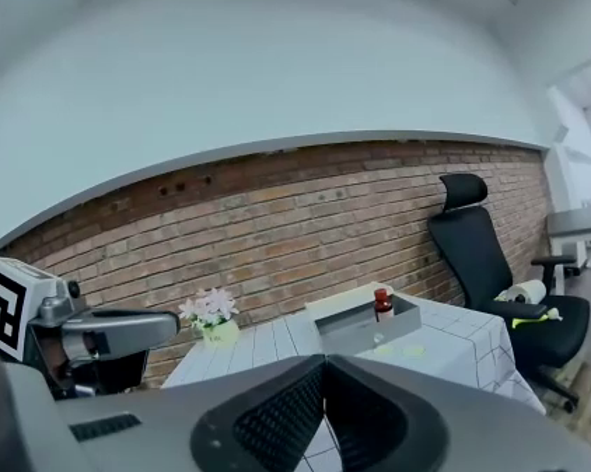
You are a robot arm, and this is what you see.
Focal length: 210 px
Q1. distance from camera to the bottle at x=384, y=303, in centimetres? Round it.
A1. ~46 cm

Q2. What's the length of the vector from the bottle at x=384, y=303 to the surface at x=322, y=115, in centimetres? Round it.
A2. ~76 cm

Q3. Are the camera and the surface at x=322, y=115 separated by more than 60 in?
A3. no

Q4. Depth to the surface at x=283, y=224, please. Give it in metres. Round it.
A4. ~0.90 m

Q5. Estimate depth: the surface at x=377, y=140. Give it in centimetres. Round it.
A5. ~101 cm

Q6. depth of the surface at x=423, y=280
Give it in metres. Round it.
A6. ~0.96 m

